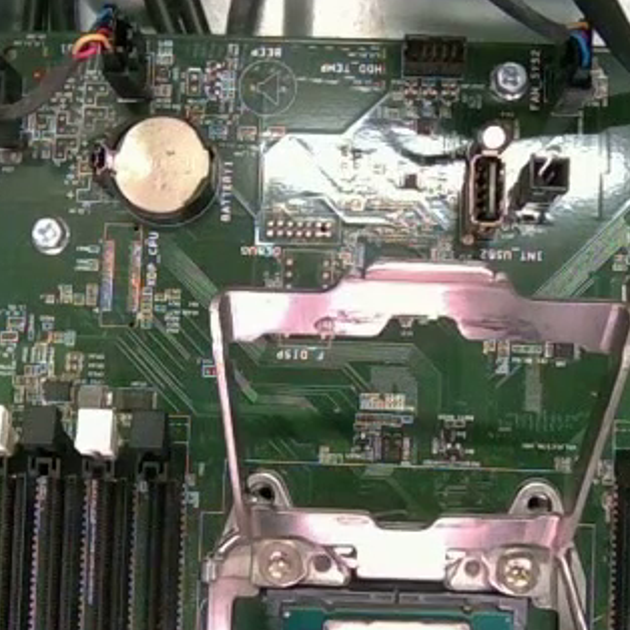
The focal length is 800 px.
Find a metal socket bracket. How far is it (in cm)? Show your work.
Location: (279, 546)
Edges: (233, 504), (580, 515)
Apparent span = √((580 - 233)² + (515 - 504)²) = 347 px
Real span ≈ 7.0 cm
Distance from the camera = focal length · real span / apparent span = 800 · 7.0 / 347 = 16.1 cm
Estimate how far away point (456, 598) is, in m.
0.16
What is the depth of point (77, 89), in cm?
16.8
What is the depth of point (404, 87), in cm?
16.6
